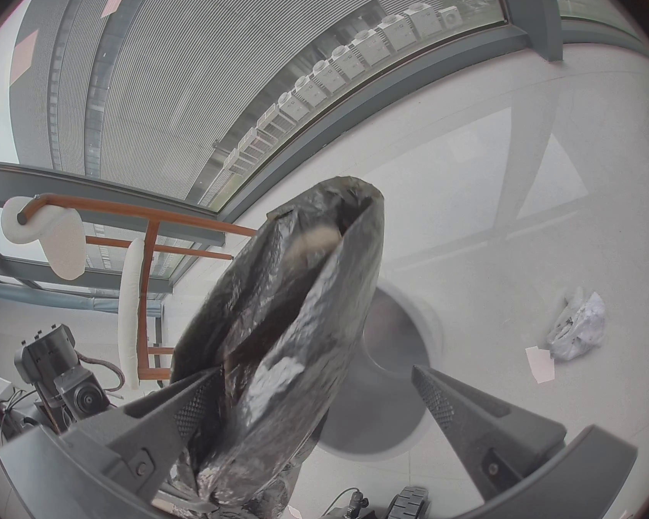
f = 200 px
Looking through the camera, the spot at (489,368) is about 26.6 cm away.
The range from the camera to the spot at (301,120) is 56.0 cm.
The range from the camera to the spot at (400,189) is 42.9 cm.
